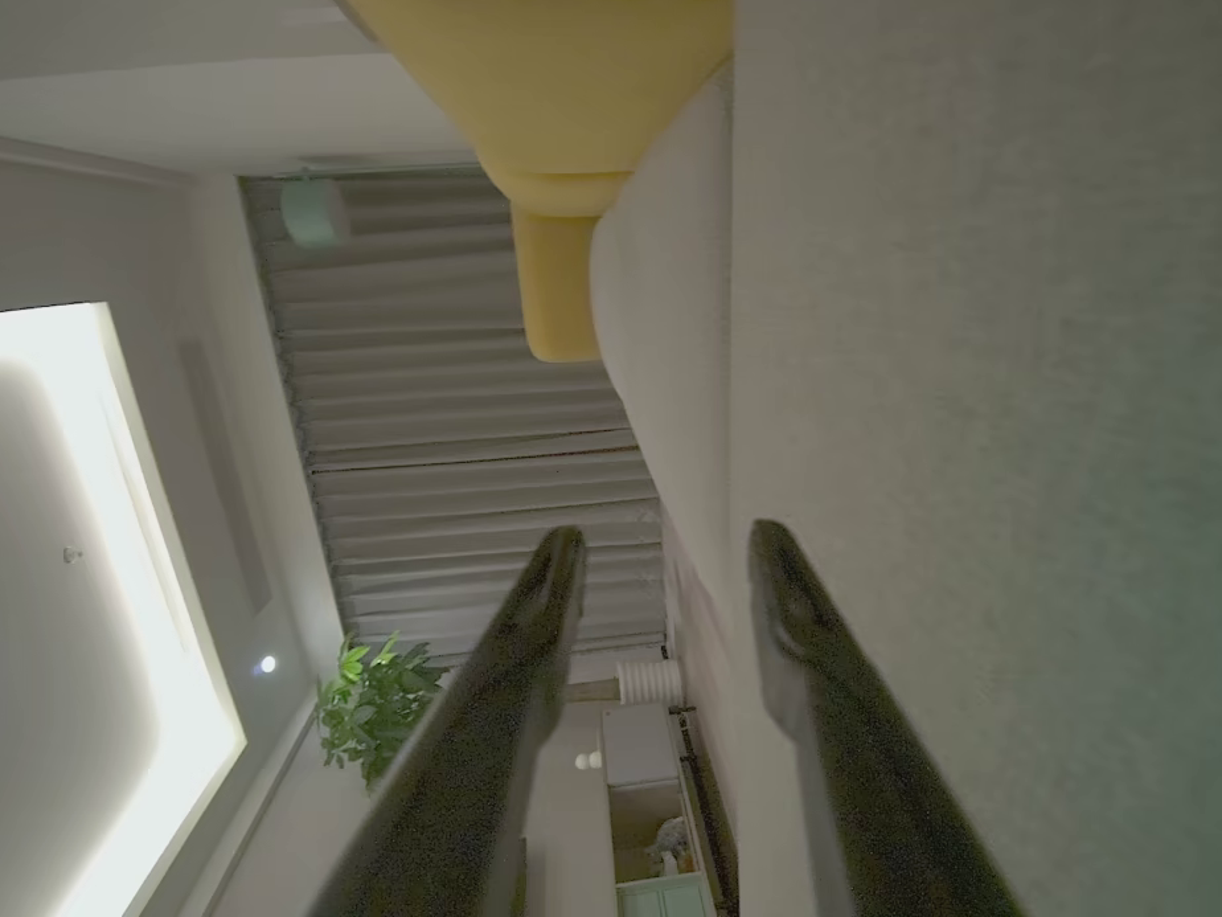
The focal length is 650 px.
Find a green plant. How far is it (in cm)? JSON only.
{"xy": [372, 711], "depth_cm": 321.9}
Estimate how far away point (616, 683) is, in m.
3.64
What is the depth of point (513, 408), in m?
3.77
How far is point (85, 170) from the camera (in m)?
2.39
